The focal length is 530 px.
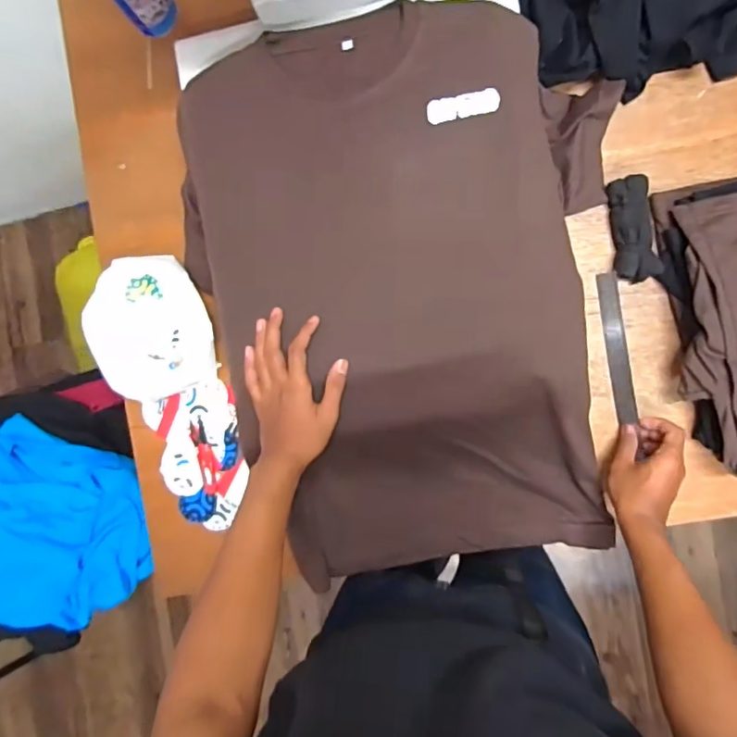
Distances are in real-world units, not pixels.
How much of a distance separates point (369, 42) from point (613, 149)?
1.100 feet

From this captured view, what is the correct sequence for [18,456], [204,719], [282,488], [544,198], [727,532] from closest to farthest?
[204,719] < [282,488] < [544,198] < [18,456] < [727,532]

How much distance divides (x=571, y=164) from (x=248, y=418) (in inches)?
20.40

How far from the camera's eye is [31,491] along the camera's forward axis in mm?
887

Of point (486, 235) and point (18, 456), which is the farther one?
point (18, 456)

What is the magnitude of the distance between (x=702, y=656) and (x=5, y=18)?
86.51 inches

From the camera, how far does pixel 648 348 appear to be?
2.245 feet

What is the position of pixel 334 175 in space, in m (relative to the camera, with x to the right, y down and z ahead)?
(-0.041, -0.235, 0.644)

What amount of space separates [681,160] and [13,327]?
178.3cm

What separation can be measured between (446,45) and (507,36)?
68mm

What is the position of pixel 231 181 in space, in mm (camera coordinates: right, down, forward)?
(-167, -228, 646)

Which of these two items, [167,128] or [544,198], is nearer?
[544,198]

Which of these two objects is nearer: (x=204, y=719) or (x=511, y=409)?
(x=204, y=719)

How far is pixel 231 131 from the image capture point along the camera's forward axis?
0.638 m

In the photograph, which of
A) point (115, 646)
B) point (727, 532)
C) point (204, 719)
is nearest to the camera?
point (204, 719)

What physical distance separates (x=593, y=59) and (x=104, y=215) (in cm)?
67.2

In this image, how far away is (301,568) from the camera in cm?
70.3

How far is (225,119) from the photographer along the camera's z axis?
0.635 m

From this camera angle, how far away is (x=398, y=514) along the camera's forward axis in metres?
0.722

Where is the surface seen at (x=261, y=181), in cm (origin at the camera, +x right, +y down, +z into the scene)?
(-13.1, -22.9, 64.7)

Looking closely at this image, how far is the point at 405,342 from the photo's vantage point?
685 mm

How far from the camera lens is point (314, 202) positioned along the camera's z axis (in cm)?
65.2

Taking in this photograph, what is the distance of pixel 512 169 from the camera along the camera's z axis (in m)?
0.601
